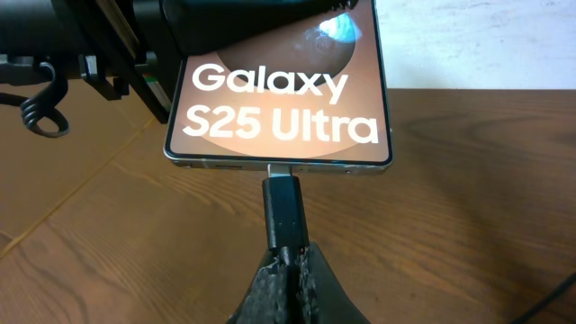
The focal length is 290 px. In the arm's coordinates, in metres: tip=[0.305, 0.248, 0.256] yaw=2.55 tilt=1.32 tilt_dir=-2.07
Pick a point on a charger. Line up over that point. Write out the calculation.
Charger: pixel (283, 211)
Where the gripper would land: (284, 267)
Offset right in the picture ≈ 0.006 m
Offset up in the picture ≈ 0.009 m
Picture right, in the arm's axes = (cos(yaw), sin(yaw)) = (cos(2.55), sin(2.55)) = (-0.830, 0.558)
Picture up, in the arm's axes = (-sin(yaw), cos(yaw)) = (-0.558, -0.830)
Move = offset right × picture right + offset up × picture up = 0.006 × (-0.830, 0.558) + 0.009 × (-0.558, -0.830) = (-0.010, -0.004) m
Goal = tip + move = (0.305, 0.248) + (-0.010, -0.004) = (0.295, 0.244) m
Length of the move = √((-0.010)² + (-0.004)²) = 0.011 m
Lined up to begin with (within 0.02 m)? 0.011 < 0.02, so yes
